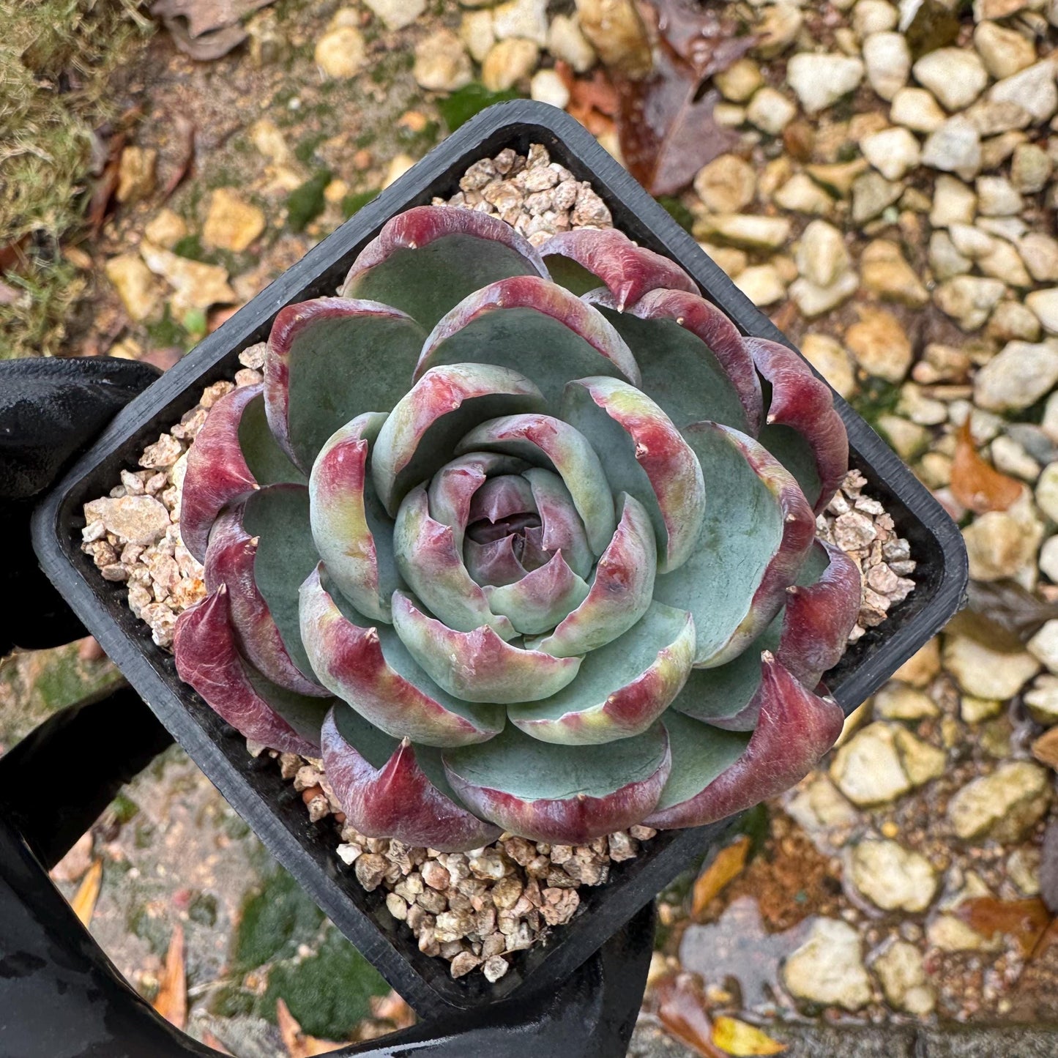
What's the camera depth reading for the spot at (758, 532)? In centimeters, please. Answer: 20.2 cm
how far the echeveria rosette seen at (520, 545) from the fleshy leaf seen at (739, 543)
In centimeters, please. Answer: 2.8 cm
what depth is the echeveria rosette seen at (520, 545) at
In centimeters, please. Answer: 20.7 cm
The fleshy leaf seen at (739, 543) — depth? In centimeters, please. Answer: 20.4 cm
